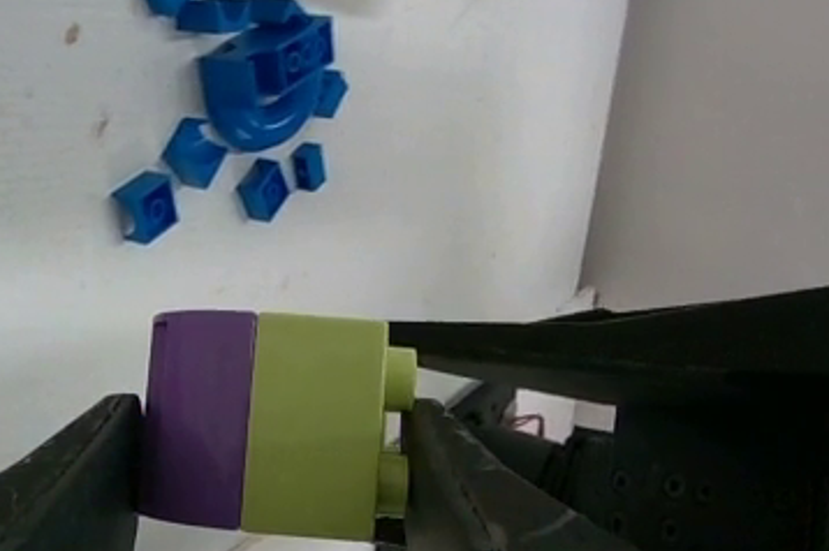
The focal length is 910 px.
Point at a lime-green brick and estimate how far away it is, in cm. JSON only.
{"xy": [323, 478], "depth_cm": 13.4}
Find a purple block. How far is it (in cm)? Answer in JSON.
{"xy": [200, 394], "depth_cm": 13.7}
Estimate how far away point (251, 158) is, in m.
0.315
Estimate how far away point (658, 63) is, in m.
0.723
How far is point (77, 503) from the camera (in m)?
0.104
